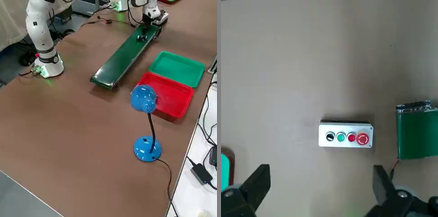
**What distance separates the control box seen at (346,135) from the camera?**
54.4 cm

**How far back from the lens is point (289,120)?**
60.9 cm

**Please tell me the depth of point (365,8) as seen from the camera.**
55.1 cm

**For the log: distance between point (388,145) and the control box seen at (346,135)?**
18.8 cm

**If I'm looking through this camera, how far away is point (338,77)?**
58.6 cm

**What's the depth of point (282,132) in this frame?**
61.6 cm

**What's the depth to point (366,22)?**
55.7 cm

